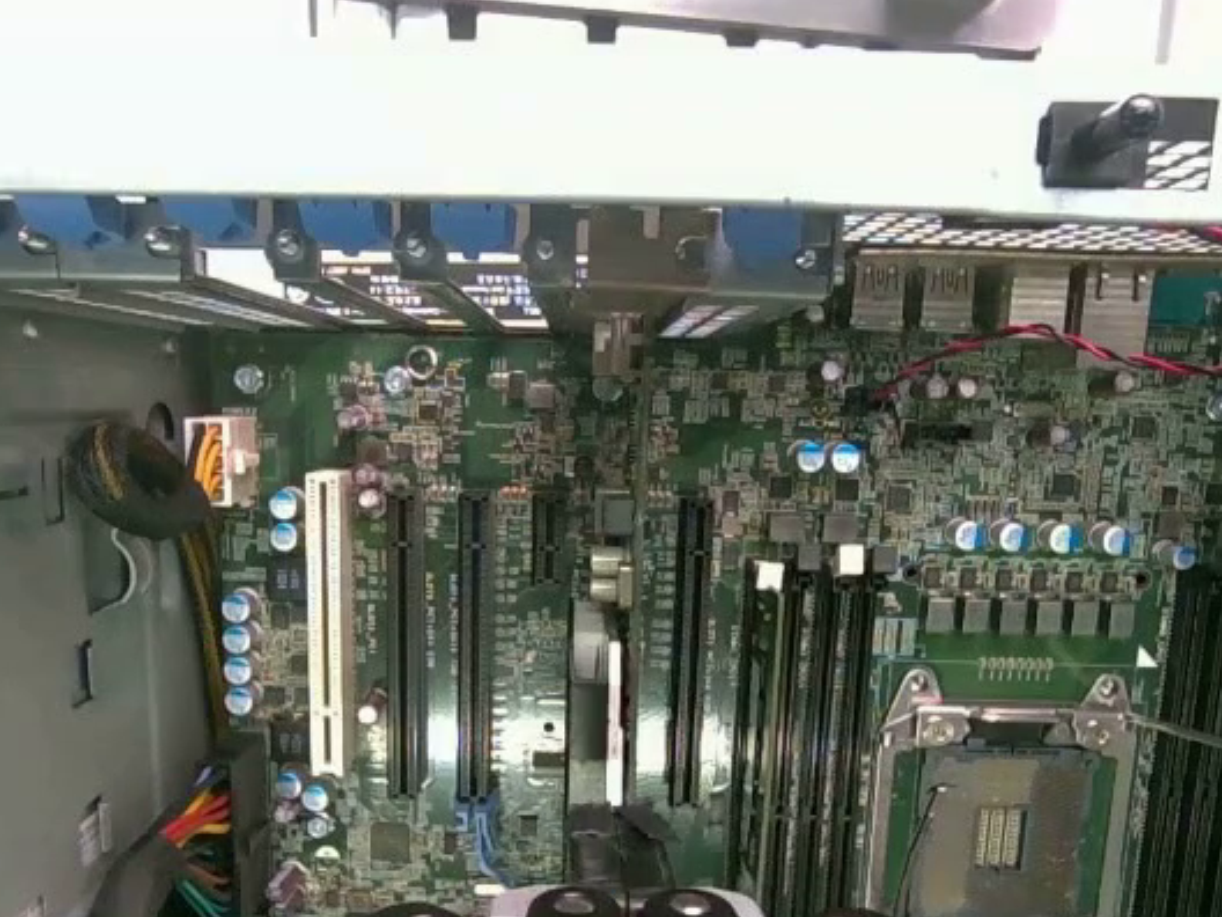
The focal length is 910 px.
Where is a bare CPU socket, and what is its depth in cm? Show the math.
Position in the image: (1000, 830)
Edge pixels: (871, 811), (1131, 821)
Size in the image = sqrt((1131 - 871)^2 + (821 - 811)^2) = 260 px
Real size ≈ 7.8 cm
Depth = focal length * real size / size in the image = 910 * 7.8 / 260 = 27.3 cm
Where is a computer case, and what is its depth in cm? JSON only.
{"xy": [528, 121], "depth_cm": 10.0}
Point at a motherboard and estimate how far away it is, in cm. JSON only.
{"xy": [943, 471], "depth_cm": 25.4}
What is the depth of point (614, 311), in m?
0.176
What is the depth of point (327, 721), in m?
0.257
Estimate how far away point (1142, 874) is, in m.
0.271
